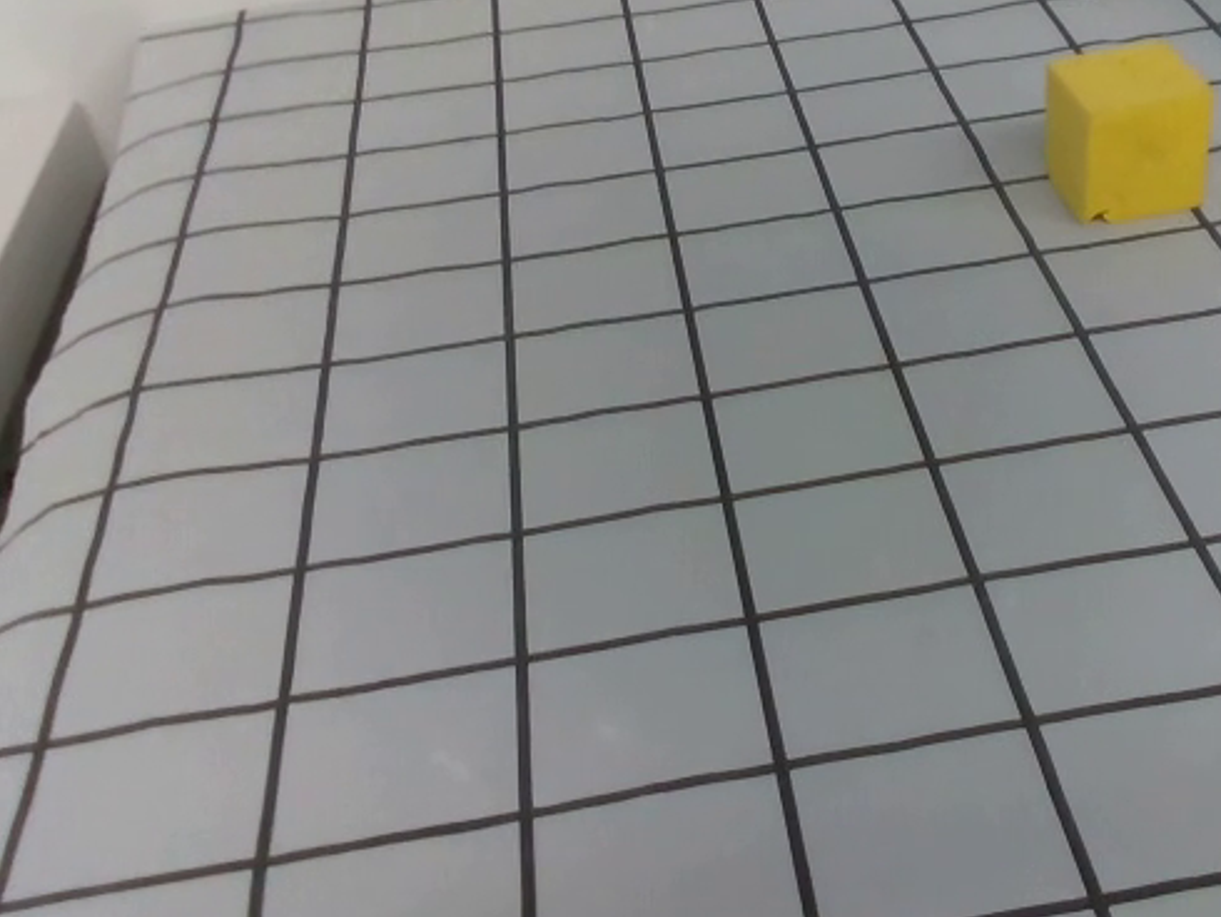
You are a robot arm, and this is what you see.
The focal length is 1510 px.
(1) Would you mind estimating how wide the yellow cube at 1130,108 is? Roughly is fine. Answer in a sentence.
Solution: A gripper closing on the yellow cube at 1130,108 needs an opening of about 49 millimetres.
